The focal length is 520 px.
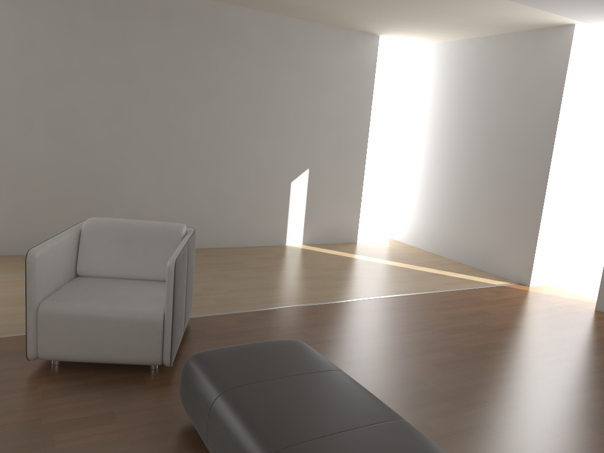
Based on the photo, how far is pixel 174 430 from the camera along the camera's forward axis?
2.37 m

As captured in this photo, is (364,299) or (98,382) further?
(364,299)

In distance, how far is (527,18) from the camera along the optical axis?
491 cm

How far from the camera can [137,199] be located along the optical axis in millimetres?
5343

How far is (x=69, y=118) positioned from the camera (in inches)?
193

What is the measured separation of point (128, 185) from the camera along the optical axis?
5.27 m

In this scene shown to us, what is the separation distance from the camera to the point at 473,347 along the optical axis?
12.0ft

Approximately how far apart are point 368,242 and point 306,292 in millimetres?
2570

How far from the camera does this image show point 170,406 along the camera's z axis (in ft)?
8.42

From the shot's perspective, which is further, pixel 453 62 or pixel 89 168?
pixel 453 62

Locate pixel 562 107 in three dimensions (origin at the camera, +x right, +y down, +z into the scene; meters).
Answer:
(2.54, -1.16, 5.09)

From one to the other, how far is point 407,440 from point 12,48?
4.59 m

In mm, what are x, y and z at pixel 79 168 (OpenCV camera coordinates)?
(-2135, -557, 5016)

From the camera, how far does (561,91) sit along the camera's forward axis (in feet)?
16.6

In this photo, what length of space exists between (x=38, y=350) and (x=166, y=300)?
0.72 metres

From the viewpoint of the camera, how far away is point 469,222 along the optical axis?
6.09 meters

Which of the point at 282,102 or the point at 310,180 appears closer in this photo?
the point at 282,102

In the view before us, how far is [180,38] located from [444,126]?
3263 mm

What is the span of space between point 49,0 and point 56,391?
11.8 feet

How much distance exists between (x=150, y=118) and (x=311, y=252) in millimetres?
2280

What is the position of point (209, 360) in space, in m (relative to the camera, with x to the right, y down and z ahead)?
(-0.41, 0.60, 2.34)

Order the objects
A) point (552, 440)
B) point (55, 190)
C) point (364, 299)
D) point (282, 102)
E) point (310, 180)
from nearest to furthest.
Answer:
1. point (552, 440)
2. point (364, 299)
3. point (55, 190)
4. point (282, 102)
5. point (310, 180)

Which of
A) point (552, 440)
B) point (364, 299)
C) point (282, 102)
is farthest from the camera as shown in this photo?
point (282, 102)
